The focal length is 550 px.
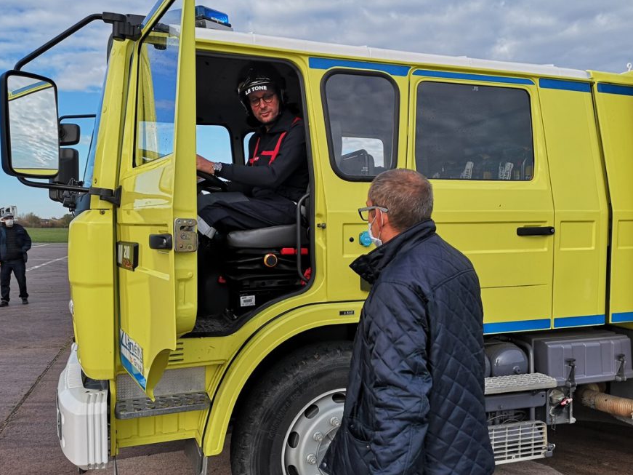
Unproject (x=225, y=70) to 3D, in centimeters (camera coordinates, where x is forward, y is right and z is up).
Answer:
(350, -57, 105)

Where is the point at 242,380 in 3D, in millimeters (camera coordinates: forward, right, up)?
(2816, -377, -729)

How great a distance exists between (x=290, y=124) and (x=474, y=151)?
114 cm

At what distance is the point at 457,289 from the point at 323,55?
172cm

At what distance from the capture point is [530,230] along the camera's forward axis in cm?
333

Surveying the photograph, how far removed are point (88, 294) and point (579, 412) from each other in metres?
4.51

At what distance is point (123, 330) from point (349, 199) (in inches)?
52.6

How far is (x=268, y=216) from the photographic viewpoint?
318 cm

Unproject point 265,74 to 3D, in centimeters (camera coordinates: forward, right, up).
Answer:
(344, -31, 101)

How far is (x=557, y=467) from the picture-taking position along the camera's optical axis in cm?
398

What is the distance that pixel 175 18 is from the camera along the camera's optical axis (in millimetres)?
2350

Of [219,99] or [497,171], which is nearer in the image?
[497,171]

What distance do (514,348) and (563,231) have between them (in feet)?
2.61

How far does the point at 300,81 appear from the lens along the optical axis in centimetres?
304

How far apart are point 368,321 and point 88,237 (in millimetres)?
1493

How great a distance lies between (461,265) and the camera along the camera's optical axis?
1.94m

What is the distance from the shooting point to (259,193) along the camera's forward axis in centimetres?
339

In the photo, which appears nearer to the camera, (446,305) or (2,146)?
(446,305)

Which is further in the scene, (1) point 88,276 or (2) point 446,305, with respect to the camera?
(1) point 88,276

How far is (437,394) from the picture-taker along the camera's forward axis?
5.99 ft

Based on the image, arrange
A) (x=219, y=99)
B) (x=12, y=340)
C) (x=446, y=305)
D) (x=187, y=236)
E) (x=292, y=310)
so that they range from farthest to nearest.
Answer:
1. (x=12, y=340)
2. (x=219, y=99)
3. (x=292, y=310)
4. (x=187, y=236)
5. (x=446, y=305)

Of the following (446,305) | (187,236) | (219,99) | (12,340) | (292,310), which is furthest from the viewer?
(12,340)

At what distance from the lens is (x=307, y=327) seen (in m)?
2.94
